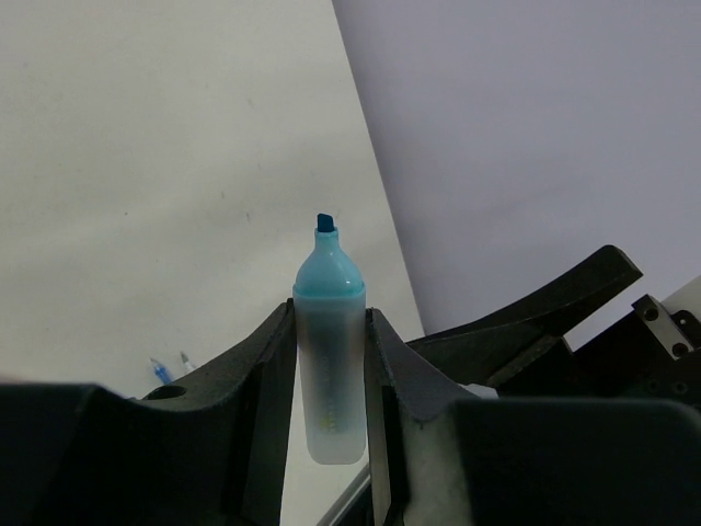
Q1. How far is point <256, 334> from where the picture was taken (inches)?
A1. It's roughly 4.4 inches from the lens.

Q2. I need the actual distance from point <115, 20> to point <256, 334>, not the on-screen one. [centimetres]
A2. Estimated: 40.1 centimetres.

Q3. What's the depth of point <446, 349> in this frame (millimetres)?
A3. 207 millimetres or so.

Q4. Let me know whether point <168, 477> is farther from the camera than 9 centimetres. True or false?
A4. false

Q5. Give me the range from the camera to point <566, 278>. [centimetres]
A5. 21.1 centimetres from the camera.

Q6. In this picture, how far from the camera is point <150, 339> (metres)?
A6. Roughly 0.381 metres.

